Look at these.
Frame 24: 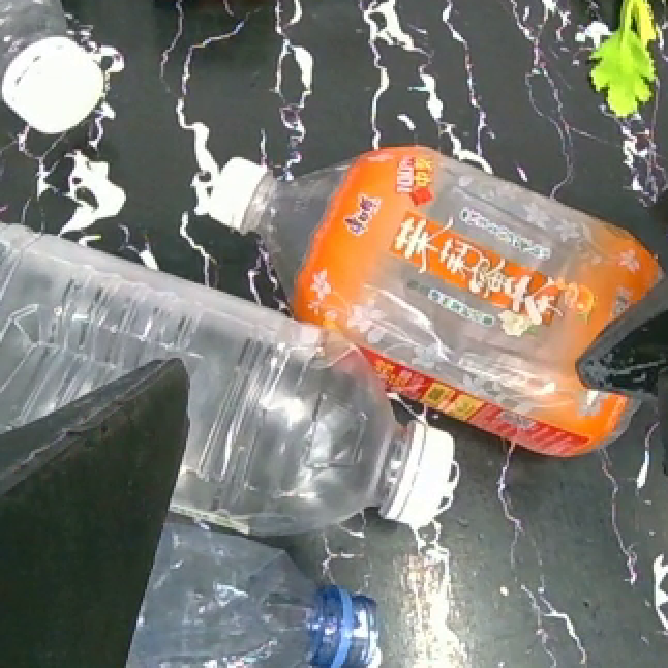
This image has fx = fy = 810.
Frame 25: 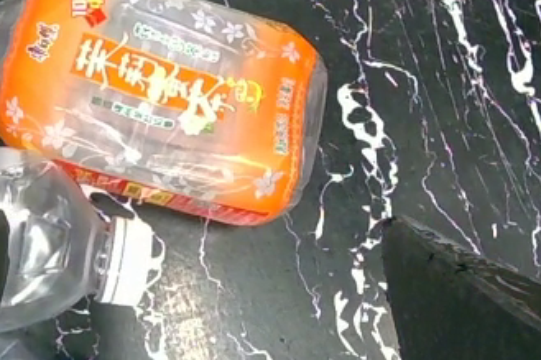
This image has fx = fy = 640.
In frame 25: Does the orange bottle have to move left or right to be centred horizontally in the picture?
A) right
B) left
A) right
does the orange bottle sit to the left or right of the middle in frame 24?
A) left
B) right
B) right
